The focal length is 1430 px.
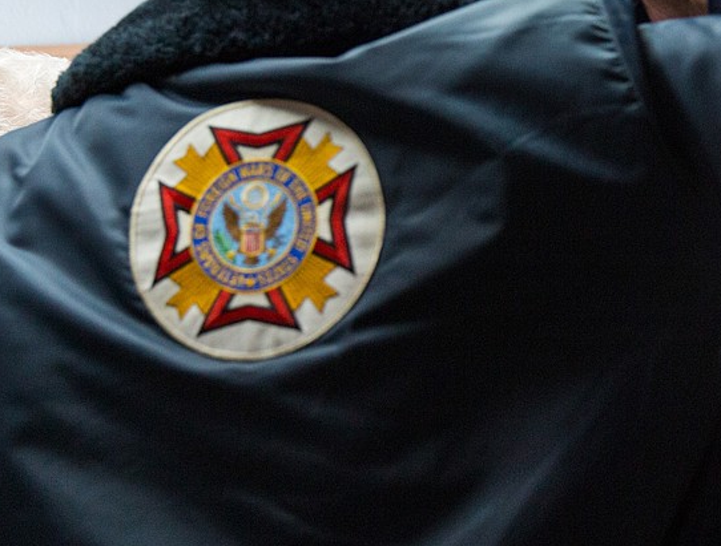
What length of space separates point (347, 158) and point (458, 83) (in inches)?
3.1

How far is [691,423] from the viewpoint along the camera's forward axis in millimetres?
817

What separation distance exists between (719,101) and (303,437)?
0.30m

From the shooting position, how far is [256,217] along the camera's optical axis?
33.1 inches

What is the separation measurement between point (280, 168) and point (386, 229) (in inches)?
2.9

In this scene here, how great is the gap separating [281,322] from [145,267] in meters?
0.09

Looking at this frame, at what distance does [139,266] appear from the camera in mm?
865

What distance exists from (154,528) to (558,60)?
0.36 m

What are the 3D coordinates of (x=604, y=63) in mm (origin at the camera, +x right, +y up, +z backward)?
(135, 117, -788)

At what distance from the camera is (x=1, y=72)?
1.77 metres

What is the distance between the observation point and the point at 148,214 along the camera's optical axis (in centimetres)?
87

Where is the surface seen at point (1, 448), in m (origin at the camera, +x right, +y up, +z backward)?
(-0.22, -0.11, -0.89)

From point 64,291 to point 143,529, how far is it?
15 cm

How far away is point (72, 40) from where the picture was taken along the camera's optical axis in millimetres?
3482

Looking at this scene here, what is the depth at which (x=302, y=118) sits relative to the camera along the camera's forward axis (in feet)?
2.76

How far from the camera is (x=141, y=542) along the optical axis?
855mm

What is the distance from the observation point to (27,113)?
1766 mm

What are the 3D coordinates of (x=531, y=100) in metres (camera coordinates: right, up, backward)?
(0.10, 0.10, -0.80)
